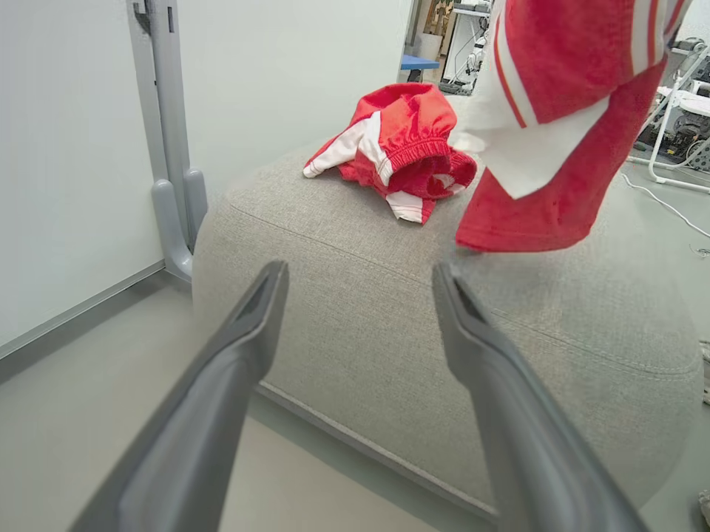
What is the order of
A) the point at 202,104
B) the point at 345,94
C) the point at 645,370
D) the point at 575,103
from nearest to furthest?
1. the point at 575,103
2. the point at 645,370
3. the point at 202,104
4. the point at 345,94

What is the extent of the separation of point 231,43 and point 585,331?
683 millimetres

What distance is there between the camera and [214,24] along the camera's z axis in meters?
0.568

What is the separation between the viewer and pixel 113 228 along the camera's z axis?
558 mm

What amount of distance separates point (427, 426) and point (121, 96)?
581 mm

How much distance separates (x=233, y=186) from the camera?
427 millimetres

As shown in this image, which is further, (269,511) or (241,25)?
(241,25)

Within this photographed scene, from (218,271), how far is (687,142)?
2.776 metres

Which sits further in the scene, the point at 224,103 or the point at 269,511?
the point at 224,103

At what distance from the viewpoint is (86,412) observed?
19.45 inches

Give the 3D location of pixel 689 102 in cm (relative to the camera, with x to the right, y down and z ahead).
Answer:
(170.4, -83.3, 175.5)

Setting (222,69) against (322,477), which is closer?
(322,477)

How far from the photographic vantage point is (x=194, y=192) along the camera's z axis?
0.662 meters

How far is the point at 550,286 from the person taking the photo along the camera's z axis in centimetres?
31.6

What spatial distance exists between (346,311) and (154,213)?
1.491 ft

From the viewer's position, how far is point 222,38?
0.593 metres

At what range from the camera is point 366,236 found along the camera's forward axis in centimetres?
35.5

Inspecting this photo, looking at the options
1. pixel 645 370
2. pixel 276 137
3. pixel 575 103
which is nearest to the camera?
pixel 575 103

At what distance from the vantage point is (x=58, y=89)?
41.7cm

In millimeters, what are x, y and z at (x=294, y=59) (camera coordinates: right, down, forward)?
(-131, -455, 773)

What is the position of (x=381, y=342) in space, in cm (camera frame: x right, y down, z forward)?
(2.5, 7.1, 33.6)

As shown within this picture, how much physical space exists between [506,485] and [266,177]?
409 millimetres

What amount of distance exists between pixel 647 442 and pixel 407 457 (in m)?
0.219
